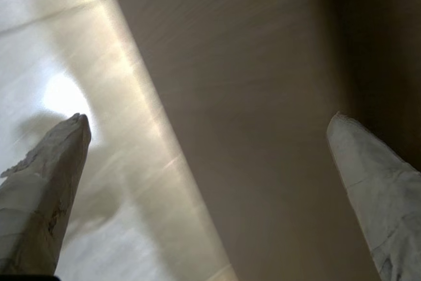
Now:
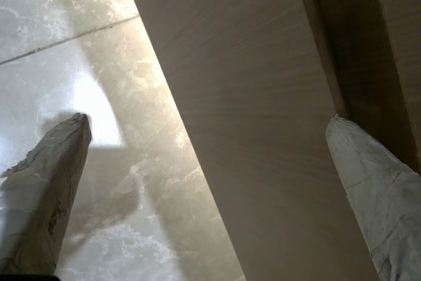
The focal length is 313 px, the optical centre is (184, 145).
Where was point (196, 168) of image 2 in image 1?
[176, 157]
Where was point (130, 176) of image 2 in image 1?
[108, 166]
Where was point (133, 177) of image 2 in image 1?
[111, 167]
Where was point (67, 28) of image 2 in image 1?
[32, 8]
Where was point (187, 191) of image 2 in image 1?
[168, 180]
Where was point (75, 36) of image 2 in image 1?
[43, 16]
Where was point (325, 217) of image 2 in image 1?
[318, 194]
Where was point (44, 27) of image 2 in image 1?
[7, 8]
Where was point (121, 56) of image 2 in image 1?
[93, 40]
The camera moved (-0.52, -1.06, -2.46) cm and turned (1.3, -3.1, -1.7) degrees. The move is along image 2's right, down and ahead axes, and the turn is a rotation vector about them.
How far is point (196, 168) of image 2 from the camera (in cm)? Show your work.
In image 1: (176, 157)
Lens distortion: small
Corrected for the turn = (176, 157) rotated by (-1.3, 3.1, 1.7) degrees = (192, 164)
Disparity in x = 192 - 196 = -4 px, too small to triangulate
Estimated depth ≈ 64.0 cm
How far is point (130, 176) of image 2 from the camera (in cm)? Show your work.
In image 1: (108, 166)
Lens distortion: small
Corrected for the turn = (108, 166) rotated by (-1.3, 3.1, 1.7) degrees = (125, 171)
Disparity in x = 125 - 130 = -5 px, too small to triangulate
Estimated depth ≈ 60.0 cm
